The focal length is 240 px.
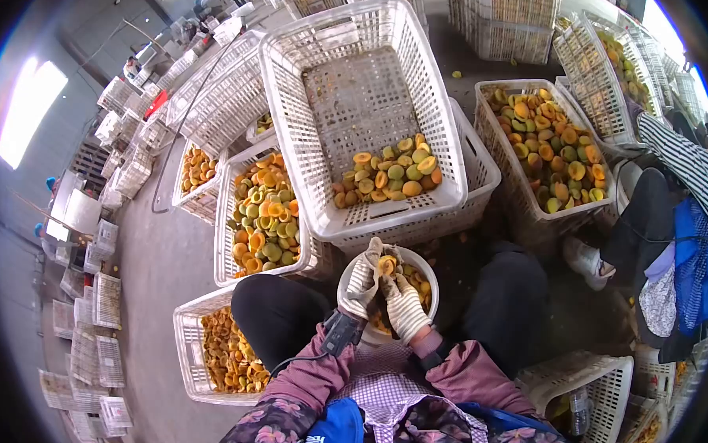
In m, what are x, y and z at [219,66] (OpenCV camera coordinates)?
(-0.639, -0.740, 0.842)

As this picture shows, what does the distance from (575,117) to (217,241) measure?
1.289 meters

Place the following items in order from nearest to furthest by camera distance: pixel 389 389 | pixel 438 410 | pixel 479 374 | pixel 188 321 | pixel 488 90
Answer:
1. pixel 438 410
2. pixel 479 374
3. pixel 389 389
4. pixel 488 90
5. pixel 188 321

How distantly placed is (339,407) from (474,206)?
608mm

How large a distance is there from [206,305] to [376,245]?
2.192ft

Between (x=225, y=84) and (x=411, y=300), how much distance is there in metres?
0.916

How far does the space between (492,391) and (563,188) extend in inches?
20.69

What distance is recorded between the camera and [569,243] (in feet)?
1.869

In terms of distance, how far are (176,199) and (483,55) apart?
1.813m

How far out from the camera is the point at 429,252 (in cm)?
78.6

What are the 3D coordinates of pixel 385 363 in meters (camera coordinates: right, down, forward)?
(0.055, 0.256, 0.382)

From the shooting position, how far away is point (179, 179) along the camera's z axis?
0.987m

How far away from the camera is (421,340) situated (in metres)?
0.335

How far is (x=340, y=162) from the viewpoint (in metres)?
0.758

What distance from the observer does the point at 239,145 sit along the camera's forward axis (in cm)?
103.0

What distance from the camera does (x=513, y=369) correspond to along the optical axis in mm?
349

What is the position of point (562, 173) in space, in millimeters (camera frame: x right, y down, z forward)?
(594, -147, 492)

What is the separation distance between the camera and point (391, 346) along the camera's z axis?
17.62 inches

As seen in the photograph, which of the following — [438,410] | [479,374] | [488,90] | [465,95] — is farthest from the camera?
[465,95]

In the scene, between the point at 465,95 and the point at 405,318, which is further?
the point at 465,95

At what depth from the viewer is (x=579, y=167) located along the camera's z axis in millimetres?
443

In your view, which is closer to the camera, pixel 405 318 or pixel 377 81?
pixel 405 318
